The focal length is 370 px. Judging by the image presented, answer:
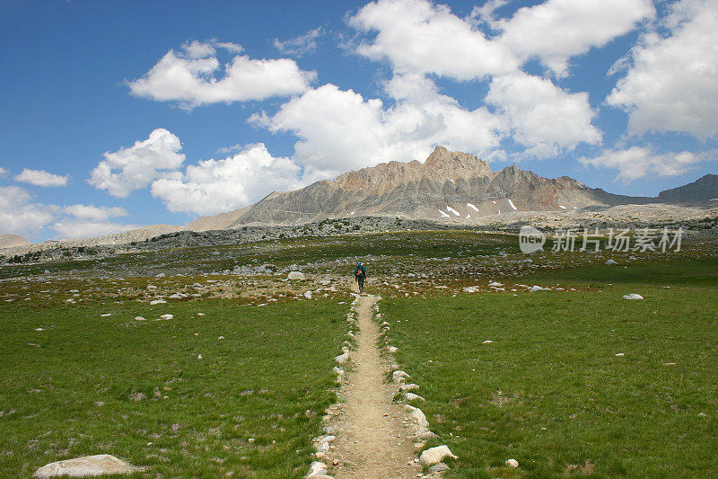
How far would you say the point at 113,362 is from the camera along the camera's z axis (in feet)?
60.6

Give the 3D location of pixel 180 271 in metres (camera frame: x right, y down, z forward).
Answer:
(-29.82, 5.41, 61.25)

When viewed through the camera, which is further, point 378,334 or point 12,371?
point 378,334

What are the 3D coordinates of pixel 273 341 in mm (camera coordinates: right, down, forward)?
(-5354, 6392, 22859)

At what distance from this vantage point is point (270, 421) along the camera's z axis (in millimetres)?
13031

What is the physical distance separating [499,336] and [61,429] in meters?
20.4

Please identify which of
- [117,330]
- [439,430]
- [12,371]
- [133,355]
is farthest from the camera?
[117,330]

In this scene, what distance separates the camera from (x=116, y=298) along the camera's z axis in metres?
32.8

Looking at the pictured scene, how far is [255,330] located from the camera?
2553 cm

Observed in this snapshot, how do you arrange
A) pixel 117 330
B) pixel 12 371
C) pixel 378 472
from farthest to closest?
1. pixel 117 330
2. pixel 12 371
3. pixel 378 472

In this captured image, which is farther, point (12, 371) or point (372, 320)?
point (372, 320)

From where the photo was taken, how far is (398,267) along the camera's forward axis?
188ft

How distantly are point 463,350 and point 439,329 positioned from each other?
193 inches

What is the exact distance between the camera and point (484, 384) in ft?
49.0

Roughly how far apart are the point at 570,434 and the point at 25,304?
38235 mm

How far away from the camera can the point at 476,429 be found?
11797 millimetres

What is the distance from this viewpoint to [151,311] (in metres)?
28.9

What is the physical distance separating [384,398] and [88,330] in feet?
68.0

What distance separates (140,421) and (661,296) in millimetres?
35478

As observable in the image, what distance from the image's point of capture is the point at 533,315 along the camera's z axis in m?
25.6

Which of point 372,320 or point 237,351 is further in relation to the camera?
point 372,320

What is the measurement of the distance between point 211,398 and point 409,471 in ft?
29.2

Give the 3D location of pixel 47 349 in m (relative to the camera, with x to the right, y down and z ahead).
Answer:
(-17.09, 6.00, 20.05)
